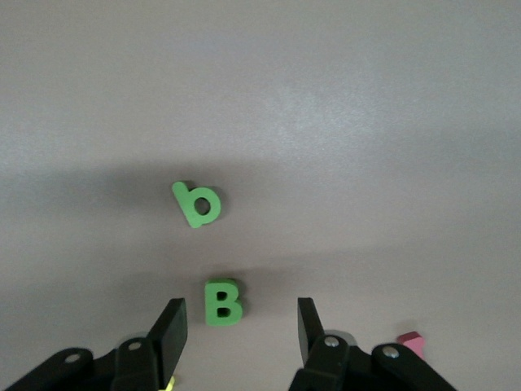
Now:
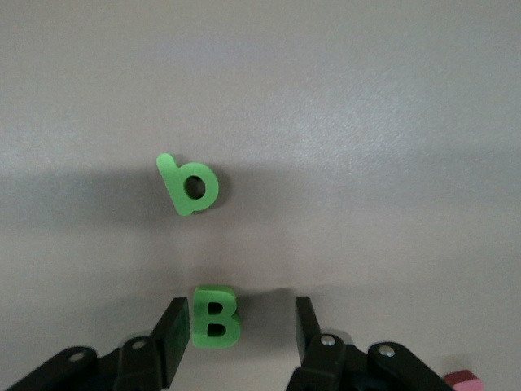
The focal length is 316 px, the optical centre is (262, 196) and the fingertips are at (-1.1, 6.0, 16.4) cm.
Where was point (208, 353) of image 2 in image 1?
[218, 330]
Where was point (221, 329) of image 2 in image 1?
[227, 311]
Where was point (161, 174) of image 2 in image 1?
[175, 196]
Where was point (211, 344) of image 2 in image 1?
[219, 323]
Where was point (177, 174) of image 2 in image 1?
[188, 197]
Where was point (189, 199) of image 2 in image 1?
[198, 215]
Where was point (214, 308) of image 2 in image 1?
[221, 296]
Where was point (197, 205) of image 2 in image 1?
[205, 219]
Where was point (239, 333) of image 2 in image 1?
[241, 314]
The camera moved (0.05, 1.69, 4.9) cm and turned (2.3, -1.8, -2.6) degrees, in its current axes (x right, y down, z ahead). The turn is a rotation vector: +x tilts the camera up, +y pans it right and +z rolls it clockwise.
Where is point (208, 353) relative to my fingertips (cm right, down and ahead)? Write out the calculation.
Same point in image 1: (218, 330)
Lens distortion: small
With the camera's turn undone = (218, 330) rotated by (-2.3, 1.8, 2.6) degrees = (221, 343)
Shift in x = 221 - 208 = 13 px
Pixels from centre = 221 - 262 = -41 px
Depth = (focal length * move right - pixels from centre * move ahead) / shift = (316 * 0.05 - (-41) * 4.9) / 13 = (15.8 - (-200.9)) / 13 = 216.7 / 13 = 16.7 cm
Right of the camera = (x - centre x) * depth / focal length = (208 - 262) * 16.7 / 316 = -2.9 cm
Down from the camera = (y - centre y) * depth / focal length = (353 - 196) * 16.7 / 316 = 8.3 cm
Offset = (right, down, depth) - fingertips = (-2.9, 8.3, 16.7) - (-1.1, 6.0, 16.4) = (-1.8, 2.3, 0.3) cm
Is that point where the fingertips would close? no
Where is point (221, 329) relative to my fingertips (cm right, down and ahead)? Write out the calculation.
Same point in image 1: (227, 311)
Lens distortion: small
With the camera's turn undone = (227, 311) rotated by (-2.3, 1.8, 2.6) degrees = (231, 324)
Shift in x = 231 - 221 = 10 px
Pixels from centre = 231 - 262 = -31 px
Depth = (focal length * move right - pixels from centre * move ahead) / shift = (316 * 0.05 - (-31) * 4.9) / 10 = (15.8 - (-151.9)) / 10 = 167.7 / 10 = 16.8 cm
Right of the camera = (x - centre x) * depth / focal length = (221 - 262) * 16.8 / 316 = -2.2 cm
Down from the camera = (y - centre y) * depth / focal length = (329 - 196) * 16.8 / 316 = 7.1 cm
Offset = (right, down, depth) - fingertips = (-2.2, 7.1, 16.8) - (-1.1, 6.0, 16.4) = (-1.1, 1.1, 0.4) cm
Is that point where the fingertips would close? maybe
